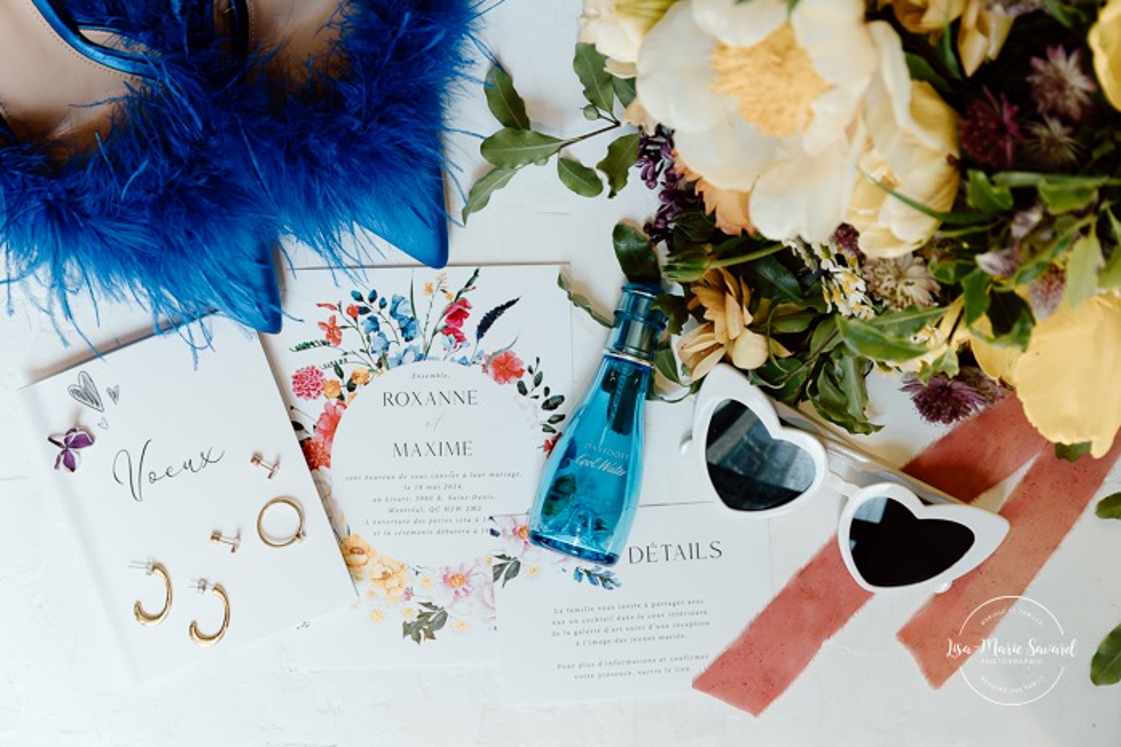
Does the perfume bottle cap at (636, 322) measure less than 0.4 in from side to side?
Answer: No
Before I go further, how long is the white heart-shaped sunglasses at (821, 460) in inches?
Answer: 5.4
What's your best estimate of how long the blue perfume bottle at (601, 444) is in inches?
Answer: 4.7
